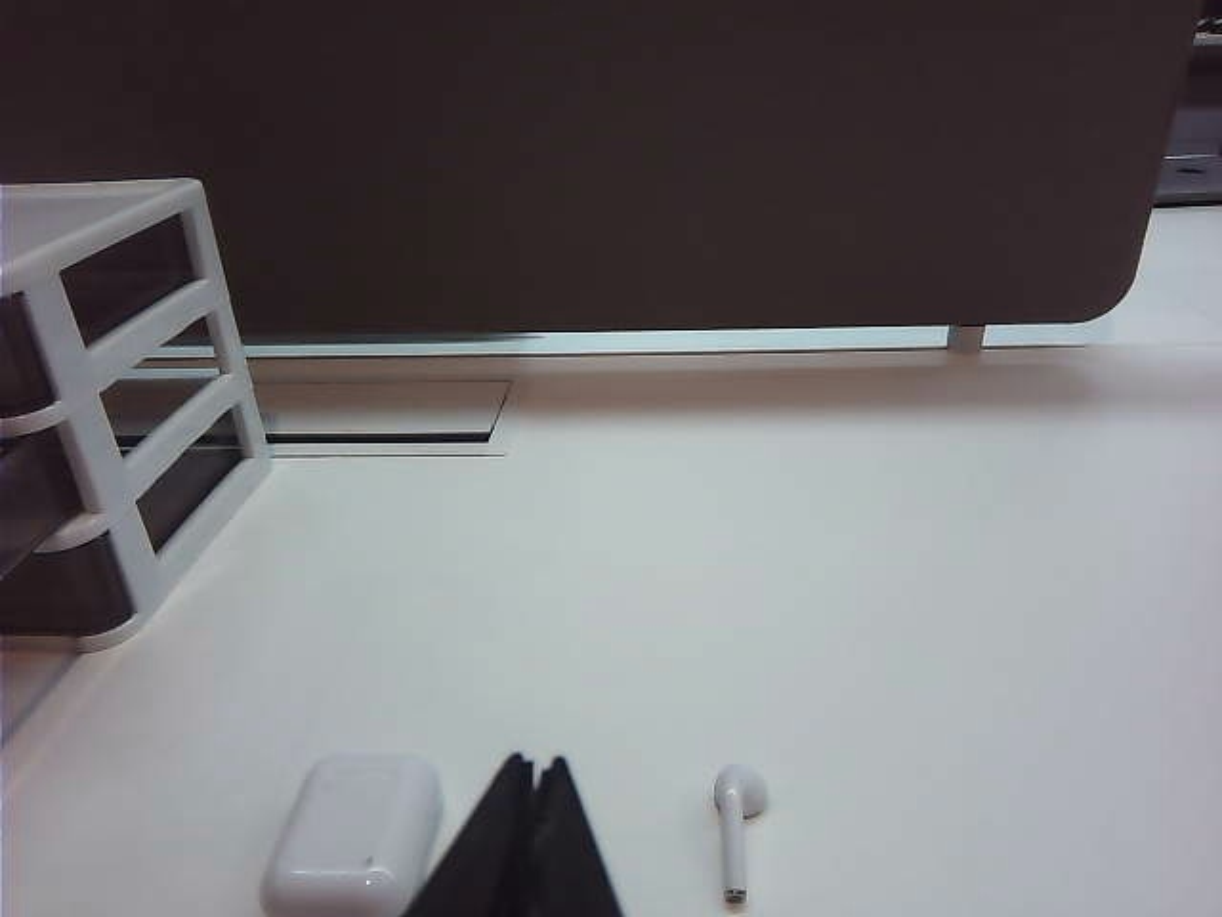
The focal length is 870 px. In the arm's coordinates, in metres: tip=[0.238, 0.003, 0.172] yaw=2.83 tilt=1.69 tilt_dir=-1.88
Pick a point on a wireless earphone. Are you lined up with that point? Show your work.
Wireless earphone: at (736, 822)
Spot straight below the gripper: below the image
Error right in the image ~ 0.039 m
Error up in the image ~ 0.126 m
Image right, in the arm's axes = (cos(yaw), sin(yaw)) = (cos(2.83), sin(2.83)) = (-0.952, 0.307)
Image up, in the arm's axes = (-sin(yaw), cos(yaw)) = (-0.307, -0.952)
Move = error right * image right + error up * image up = 0.039 * (-0.952, 0.307) + 0.126 * (-0.307, -0.952) = (-0.076, -0.108) m
Target = tip + move = (0.238, 0.003) + (-0.076, -0.108) = (0.162, -0.105) m
Distance to move = sqrt((-0.076)**2 + (-0.108)**2) = 0.132 m
Lined up (within 0.02 m)? 0.132 >= 0.02, so no
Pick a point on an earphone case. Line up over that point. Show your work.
Earphone case: at (350, 835)
Spot straight below the gripper: below the image
Error right in the image ~ -0.074 m
Error up in the image ~ 0.110 m
Image right, in the arm's axes = (cos(yaw), sin(yaw)) = (cos(2.83), sin(2.83)) = (-0.952, 0.307)
Image up, in the arm's axes = (-sin(yaw), cos(yaw)) = (-0.307, -0.952)
Move = error right * image right + error up * image up = -0.074 * (-0.952, 0.307) + 0.110 * (-0.307, -0.952) = (0.037, -0.127) m
Target = tip + move = (0.238, 0.003) + (0.037, -0.127) = (0.275, -0.124) m
Distance to move = sqrt(0.037**2 + (-0.127)**2) = 0.132 m
Lined up to begin with (within 0.02 m)? 0.132 >= 0.02, so no
